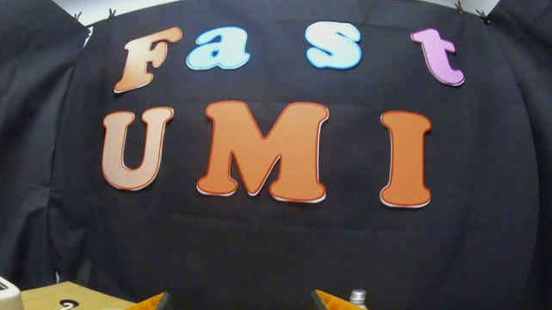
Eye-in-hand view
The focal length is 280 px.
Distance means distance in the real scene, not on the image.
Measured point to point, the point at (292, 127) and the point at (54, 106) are 104 cm apart.
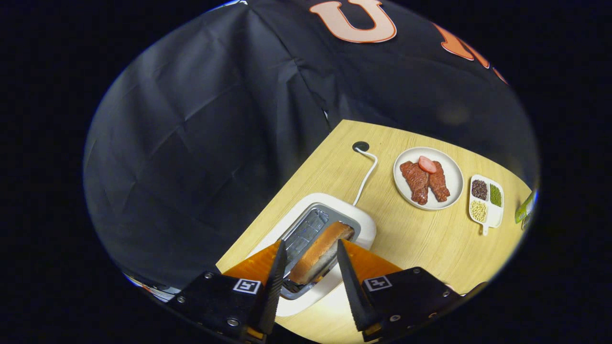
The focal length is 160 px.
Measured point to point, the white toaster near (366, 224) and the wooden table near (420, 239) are 21 cm apart.
